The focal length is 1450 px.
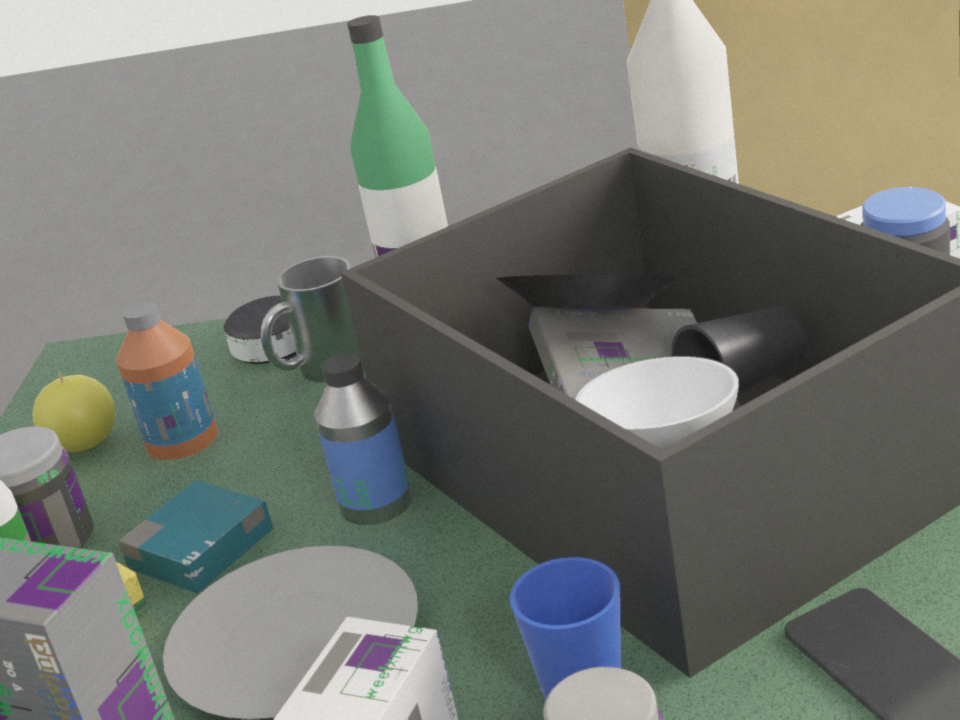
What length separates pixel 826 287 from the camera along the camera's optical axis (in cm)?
112.5

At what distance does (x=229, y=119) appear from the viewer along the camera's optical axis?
4785mm

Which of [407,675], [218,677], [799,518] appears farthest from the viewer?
[218,677]

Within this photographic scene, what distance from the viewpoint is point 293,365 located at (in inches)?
53.22

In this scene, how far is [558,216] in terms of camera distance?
1256 millimetres

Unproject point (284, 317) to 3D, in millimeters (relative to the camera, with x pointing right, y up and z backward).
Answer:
(-192, 42, -1420)

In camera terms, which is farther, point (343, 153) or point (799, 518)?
point (343, 153)

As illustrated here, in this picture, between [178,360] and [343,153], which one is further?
[343,153]

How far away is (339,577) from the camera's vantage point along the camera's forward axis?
1080 mm

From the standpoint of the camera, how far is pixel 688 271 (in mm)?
1274

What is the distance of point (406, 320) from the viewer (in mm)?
1089

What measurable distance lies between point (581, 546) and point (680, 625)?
103 mm

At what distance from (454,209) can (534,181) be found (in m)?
0.24

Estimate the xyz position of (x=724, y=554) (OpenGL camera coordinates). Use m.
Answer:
(0.154, -0.123, -0.914)

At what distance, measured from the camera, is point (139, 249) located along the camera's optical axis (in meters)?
3.94

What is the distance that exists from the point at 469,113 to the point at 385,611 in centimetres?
352.1

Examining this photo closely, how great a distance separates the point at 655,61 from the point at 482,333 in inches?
11.04
